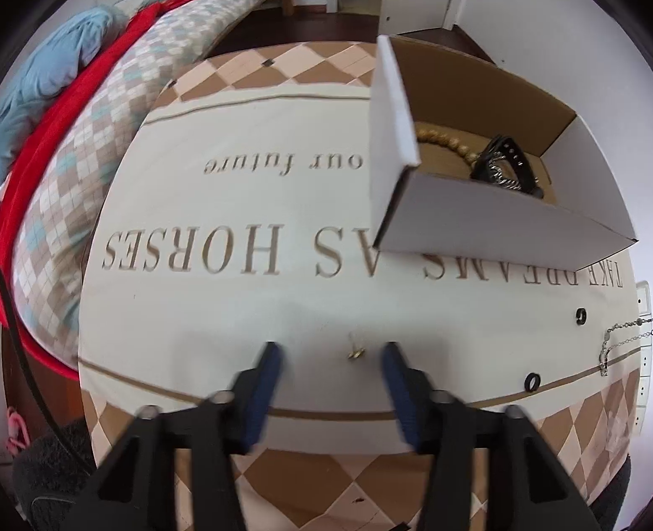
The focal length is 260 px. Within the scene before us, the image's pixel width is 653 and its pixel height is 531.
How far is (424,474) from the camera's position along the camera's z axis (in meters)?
0.101

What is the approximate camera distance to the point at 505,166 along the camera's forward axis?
0.161 m

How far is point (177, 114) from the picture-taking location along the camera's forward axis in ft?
0.611

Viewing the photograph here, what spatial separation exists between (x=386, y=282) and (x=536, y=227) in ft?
0.278

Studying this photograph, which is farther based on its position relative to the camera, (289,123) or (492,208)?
(289,123)

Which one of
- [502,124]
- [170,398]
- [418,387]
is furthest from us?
[502,124]

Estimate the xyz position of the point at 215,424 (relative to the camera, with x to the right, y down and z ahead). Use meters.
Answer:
(-0.033, 0.046, 0.060)

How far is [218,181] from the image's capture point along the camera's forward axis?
0.516 ft

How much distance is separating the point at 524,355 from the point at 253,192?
202 millimetres

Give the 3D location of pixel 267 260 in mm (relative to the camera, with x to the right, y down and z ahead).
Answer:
(-32, -3, 140)

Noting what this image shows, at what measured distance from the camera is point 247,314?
5.15 inches

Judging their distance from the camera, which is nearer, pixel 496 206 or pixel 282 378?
pixel 496 206

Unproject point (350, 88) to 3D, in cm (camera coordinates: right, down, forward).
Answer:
(2.0, -15.6, 18.7)

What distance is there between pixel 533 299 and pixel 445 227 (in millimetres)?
97

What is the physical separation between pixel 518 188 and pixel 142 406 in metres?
0.304

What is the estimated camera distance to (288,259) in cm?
14.0

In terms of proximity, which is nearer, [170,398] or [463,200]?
[463,200]

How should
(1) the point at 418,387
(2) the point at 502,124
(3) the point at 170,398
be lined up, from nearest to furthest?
1. (1) the point at 418,387
2. (3) the point at 170,398
3. (2) the point at 502,124

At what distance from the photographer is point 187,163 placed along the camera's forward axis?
0.164 metres

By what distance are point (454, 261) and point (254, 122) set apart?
0.175 meters

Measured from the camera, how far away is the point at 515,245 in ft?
0.369

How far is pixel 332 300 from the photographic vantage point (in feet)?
0.436

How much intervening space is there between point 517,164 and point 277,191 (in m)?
0.177
